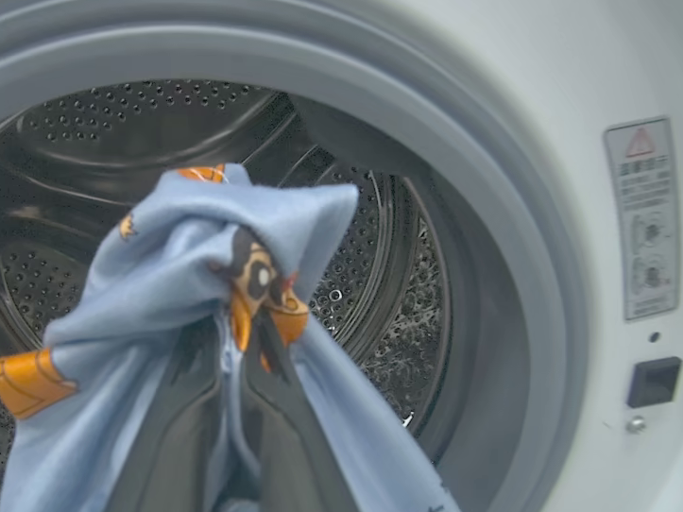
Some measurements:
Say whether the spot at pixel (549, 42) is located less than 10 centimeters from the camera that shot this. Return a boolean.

false

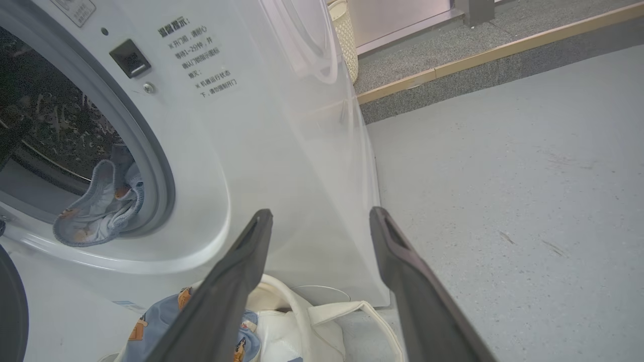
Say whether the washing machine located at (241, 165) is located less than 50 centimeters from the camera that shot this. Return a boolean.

true

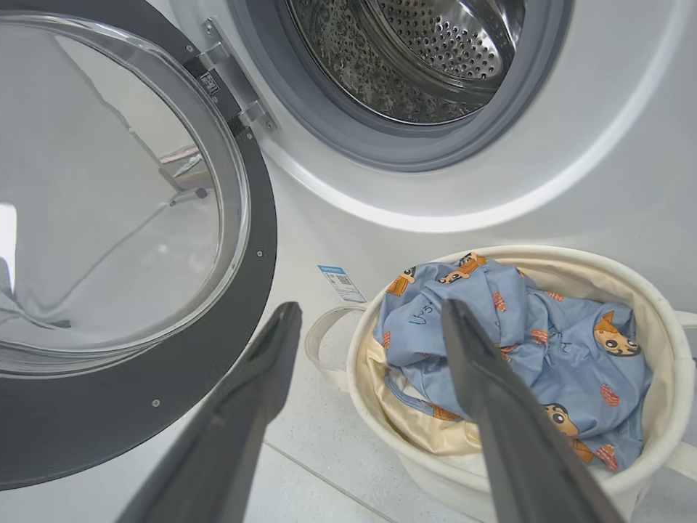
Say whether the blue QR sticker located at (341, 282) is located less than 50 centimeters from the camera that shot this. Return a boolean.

false

